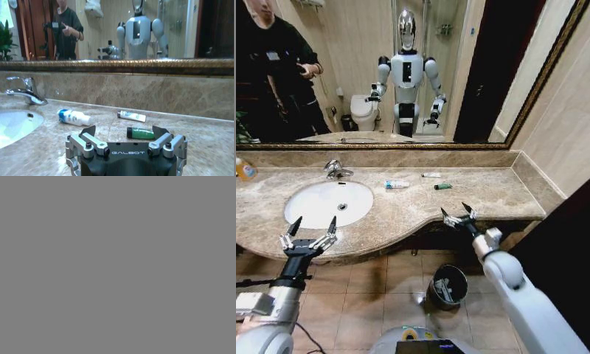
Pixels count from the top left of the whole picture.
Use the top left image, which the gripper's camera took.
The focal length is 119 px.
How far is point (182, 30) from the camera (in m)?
2.210
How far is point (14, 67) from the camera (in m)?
0.829
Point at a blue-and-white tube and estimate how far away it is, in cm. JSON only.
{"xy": [74, 117], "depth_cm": 45.4}
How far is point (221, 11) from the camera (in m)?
1.008
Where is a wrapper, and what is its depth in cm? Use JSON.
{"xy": [131, 116], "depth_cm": 47.5}
